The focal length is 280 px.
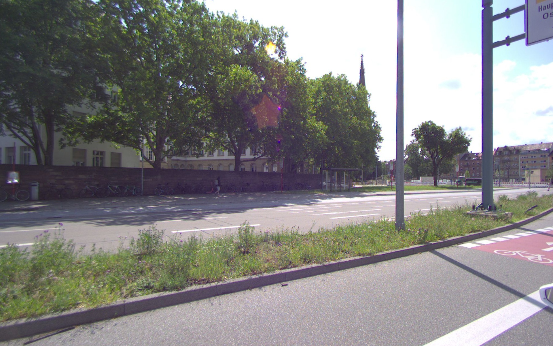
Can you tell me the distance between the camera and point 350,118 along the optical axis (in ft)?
134

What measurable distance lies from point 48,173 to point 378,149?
180ft

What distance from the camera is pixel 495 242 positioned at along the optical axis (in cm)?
642

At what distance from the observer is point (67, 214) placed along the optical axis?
13.3 meters

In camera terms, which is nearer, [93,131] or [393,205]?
[393,205]

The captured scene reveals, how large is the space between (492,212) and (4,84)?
80.2ft

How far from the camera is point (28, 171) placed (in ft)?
60.8

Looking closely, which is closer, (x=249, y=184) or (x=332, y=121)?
(x=249, y=184)

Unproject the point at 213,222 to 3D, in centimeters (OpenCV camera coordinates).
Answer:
(-230, 161, 996)

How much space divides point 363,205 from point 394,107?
33.8 feet

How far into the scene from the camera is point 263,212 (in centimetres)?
1301

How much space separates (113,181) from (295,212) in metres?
16.1

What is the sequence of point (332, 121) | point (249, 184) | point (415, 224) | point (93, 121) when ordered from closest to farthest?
point (415, 224), point (93, 121), point (249, 184), point (332, 121)

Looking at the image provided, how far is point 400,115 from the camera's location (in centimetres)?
724

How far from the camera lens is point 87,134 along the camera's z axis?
20.7m

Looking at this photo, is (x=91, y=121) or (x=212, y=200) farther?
(x=91, y=121)

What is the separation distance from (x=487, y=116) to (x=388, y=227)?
639 cm

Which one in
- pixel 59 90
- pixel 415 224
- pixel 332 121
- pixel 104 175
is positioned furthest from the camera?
pixel 332 121

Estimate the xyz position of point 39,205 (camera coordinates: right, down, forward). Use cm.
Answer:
(-1299, 157, 1537)

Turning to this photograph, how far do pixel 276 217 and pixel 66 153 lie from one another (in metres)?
25.8

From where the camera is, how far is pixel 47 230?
8.53 m

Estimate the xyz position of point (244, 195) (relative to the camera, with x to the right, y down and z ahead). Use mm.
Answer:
(-2724, 1595, 22878)

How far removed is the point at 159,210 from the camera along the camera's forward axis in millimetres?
14976
